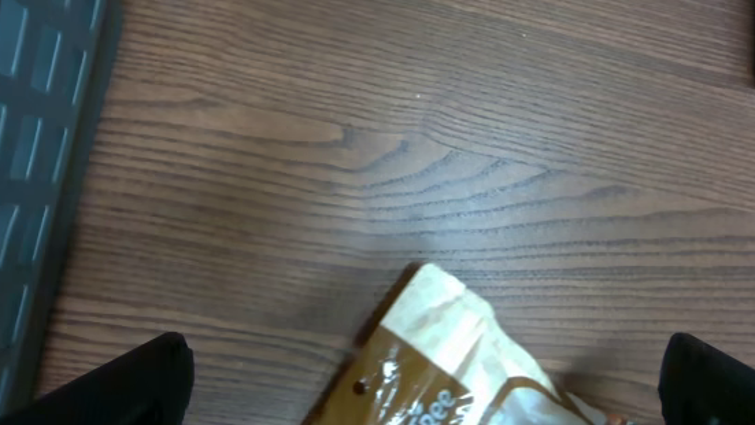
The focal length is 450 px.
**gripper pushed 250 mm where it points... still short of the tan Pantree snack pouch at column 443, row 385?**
nope

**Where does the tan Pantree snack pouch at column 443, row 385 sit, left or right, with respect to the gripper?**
right

